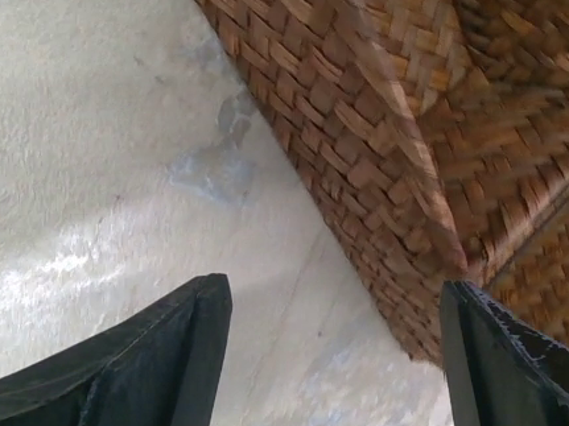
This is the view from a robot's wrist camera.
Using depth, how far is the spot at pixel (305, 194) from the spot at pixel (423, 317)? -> The 3D distance between the spot at pixel (305, 194) and the spot at pixel (423, 317) comes to 6cm.
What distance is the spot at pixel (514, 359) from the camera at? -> The spot at pixel (514, 359) sits 9cm from the camera.
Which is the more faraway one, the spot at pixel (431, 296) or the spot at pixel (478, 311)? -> Comparing how far the spot at pixel (431, 296) and the spot at pixel (478, 311) are from the camera, the farther is the spot at pixel (431, 296).
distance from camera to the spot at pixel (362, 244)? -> The camera is separated from the spot at pixel (362, 244) by 21cm.
